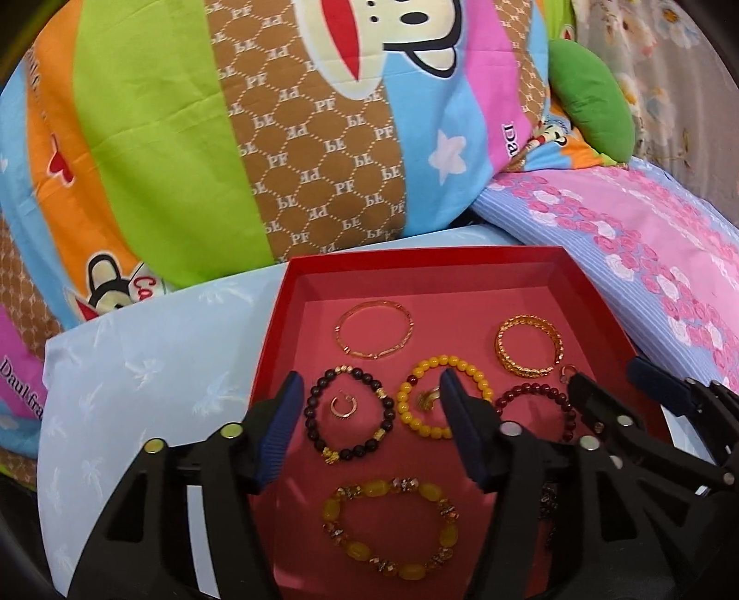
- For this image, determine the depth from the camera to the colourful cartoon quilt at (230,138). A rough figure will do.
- 19 cm
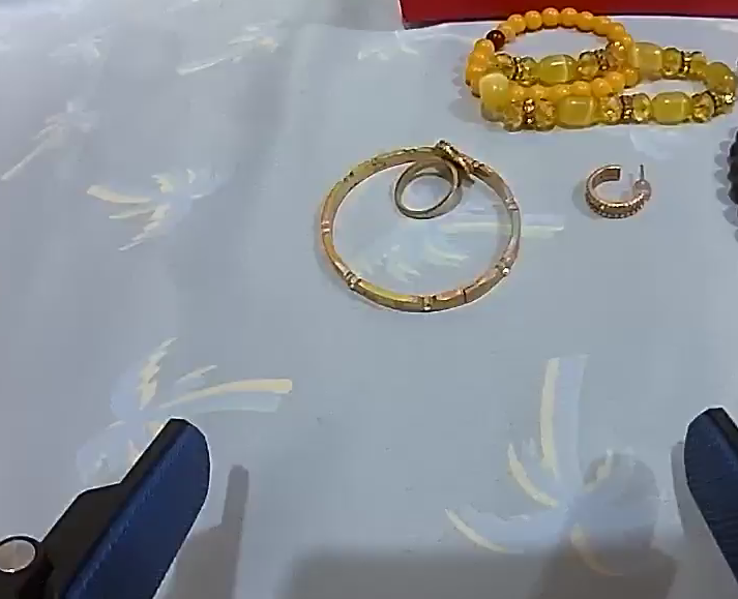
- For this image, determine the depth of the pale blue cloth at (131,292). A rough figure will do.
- 18 cm
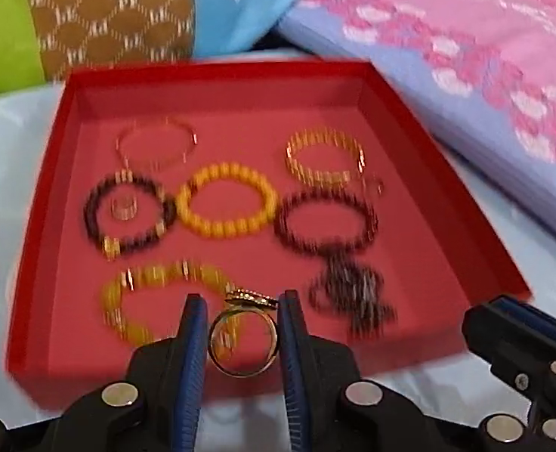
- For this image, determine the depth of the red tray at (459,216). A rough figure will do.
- 26 cm
